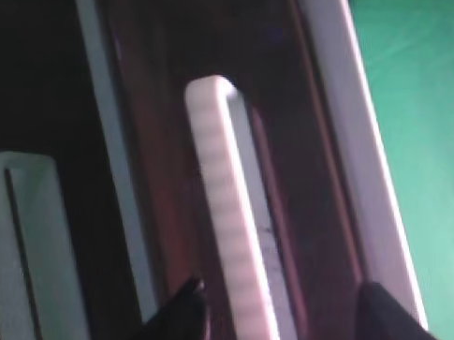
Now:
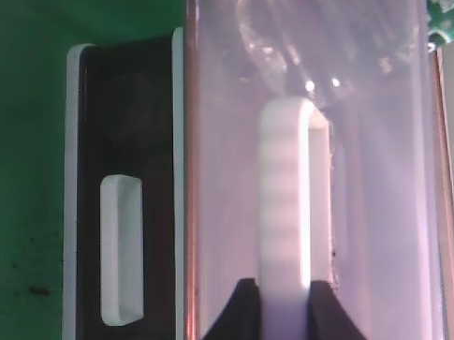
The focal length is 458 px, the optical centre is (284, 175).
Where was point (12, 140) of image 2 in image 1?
out of view
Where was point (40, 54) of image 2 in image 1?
out of view
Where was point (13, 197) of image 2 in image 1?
out of view
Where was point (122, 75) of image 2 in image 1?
out of view
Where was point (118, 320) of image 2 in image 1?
out of view
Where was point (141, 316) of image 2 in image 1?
out of view
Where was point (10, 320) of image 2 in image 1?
out of view
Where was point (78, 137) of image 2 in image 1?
out of view
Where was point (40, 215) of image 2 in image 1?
out of view
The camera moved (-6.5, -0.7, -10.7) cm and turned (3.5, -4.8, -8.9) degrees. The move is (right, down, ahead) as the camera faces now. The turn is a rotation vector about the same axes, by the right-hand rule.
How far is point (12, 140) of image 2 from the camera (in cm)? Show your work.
Match in image 1: out of view, so can't triangulate
Depth ≈ 30.7 cm
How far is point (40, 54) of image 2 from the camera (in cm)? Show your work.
Match in image 1: out of view, so can't triangulate
Depth ≈ 34.0 cm
